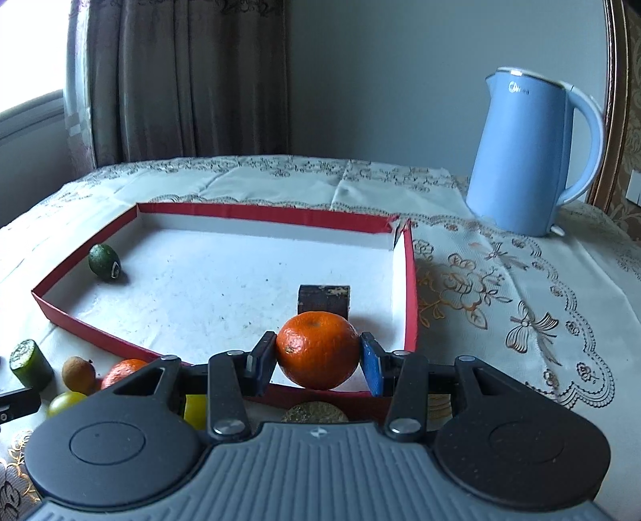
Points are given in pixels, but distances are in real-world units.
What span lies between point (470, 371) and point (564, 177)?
1.334 ft

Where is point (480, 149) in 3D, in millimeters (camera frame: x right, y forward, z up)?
(244, 381, 178)

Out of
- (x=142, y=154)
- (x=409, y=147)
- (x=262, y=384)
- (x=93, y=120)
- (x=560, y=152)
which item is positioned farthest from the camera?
(x=409, y=147)

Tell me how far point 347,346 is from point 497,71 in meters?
0.436

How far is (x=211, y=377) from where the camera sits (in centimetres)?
7.8

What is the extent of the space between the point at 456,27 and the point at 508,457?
1.170m

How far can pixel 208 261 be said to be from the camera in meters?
0.276

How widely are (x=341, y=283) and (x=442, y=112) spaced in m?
0.955

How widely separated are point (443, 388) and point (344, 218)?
0.735ft

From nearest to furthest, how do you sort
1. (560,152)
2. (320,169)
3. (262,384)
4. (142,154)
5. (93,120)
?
(262,384) → (560,152) → (320,169) → (93,120) → (142,154)

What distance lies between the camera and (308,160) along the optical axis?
1.882 ft

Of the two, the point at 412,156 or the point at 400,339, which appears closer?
the point at 400,339

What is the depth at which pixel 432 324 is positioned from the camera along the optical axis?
21.9 centimetres

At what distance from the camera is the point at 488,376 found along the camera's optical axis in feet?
0.246

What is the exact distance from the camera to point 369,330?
0.690ft

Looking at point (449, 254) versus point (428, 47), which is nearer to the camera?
point (449, 254)

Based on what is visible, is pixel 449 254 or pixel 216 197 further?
pixel 216 197

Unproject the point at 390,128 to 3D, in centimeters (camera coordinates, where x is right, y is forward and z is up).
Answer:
(27.2, 103.3, 52.7)

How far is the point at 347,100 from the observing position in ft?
3.461

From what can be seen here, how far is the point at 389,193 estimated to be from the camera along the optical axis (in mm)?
439

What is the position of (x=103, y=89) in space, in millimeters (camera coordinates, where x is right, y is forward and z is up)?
(-613, 572, 508)

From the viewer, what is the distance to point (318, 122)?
3.845 ft

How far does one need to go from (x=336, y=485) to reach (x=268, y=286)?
0.216 meters
